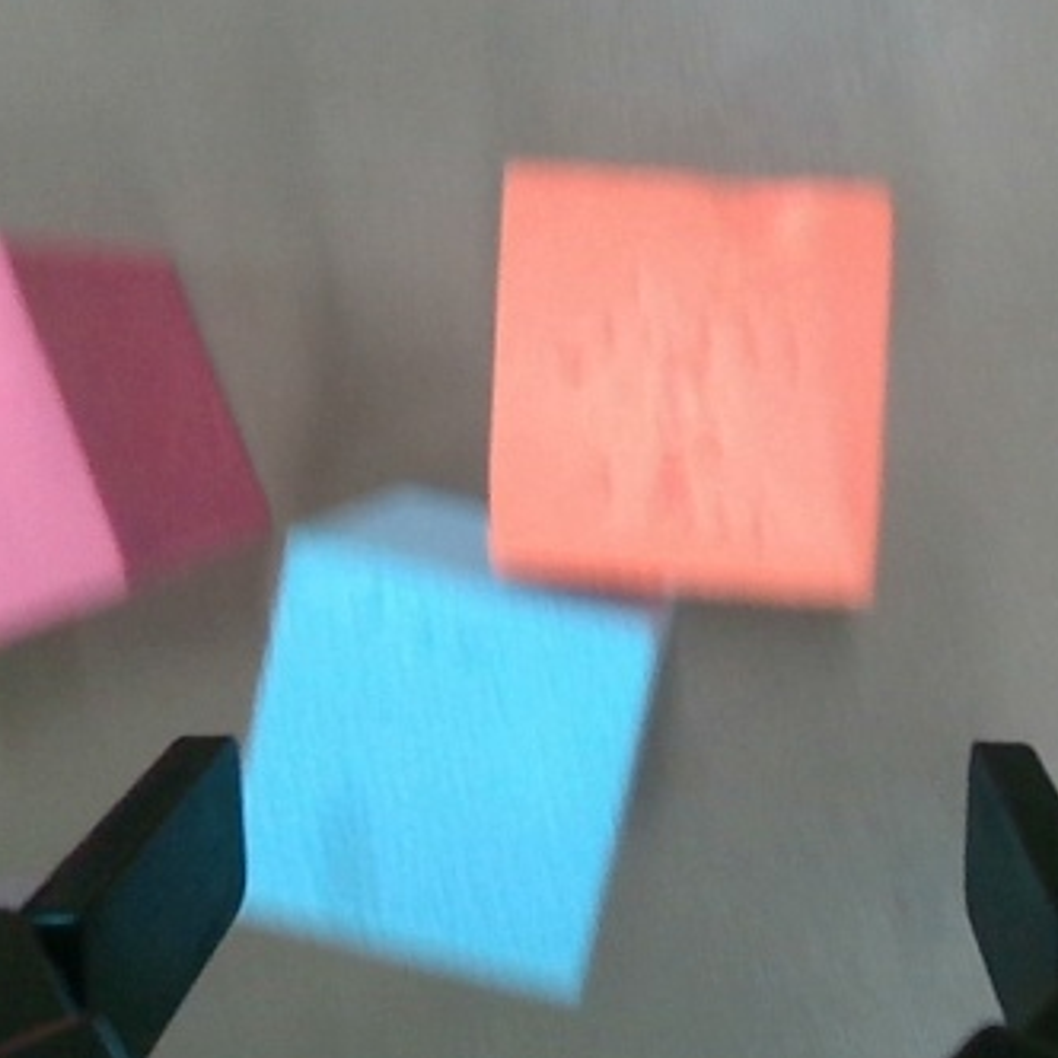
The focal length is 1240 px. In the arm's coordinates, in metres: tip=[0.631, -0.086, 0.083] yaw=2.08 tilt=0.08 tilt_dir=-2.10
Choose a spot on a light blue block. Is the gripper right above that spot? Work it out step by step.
Light blue block: pixel (450, 715)
Where the gripper would land: (624, 750)
Gap right in the picture ≈ -0.027 m
Gap up in the picture ≈ 0.006 m
Picture right, in the arm's axes = (cos(yaw), sin(yaw)) = (cos(2.08), sin(2.08)) = (-0.487, 0.873)
Picture up, in the arm's axes = (-sin(yaw), cos(yaw)) = (-0.873, -0.487)
Move = gap right * picture right + gap up * picture up = -0.027 * (-0.487, 0.873) + 0.006 * (-0.873, -0.487) = (0.008, -0.026) m
Goal = tip + move = (0.631, -0.086) + (0.008, -0.026) = (0.639, -0.112) m
Distance to move = sqrt(0.008^2 + (-0.026)^2) = 0.027 m
Lined up (within 0.02 m)? 0.027 >= 0.02, so no
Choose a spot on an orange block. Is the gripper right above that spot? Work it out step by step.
Orange block: pixel (689, 323)
Where the gripper would land: (624, 750)
Gap right in the picture ≈ 0.012 m
Gap up in the picture ≈ 0.066 m
Picture right, in the arm's axes = (cos(yaw), sin(yaw)) = (cos(2.08), sin(2.08)) = (-0.487, 0.873)
Picture up, in the arm's axes = (-sin(yaw), cos(yaw)) = (-0.873, -0.487)
Move = gap right * picture right + gap up * picture up = 0.012 * (-0.487, 0.873) + 0.066 * (-0.873, -0.487) = (-0.063, -0.022) m
Goal = tip + move = (0.631, -0.086) + (-0.063, -0.022) = (0.568, -0.108) m
Distance to move = sqrt((-0.063)^2 + (-0.022)^2) = 0.067 m
Lined up (within 0.02 m)? 0.067 >= 0.02, so no
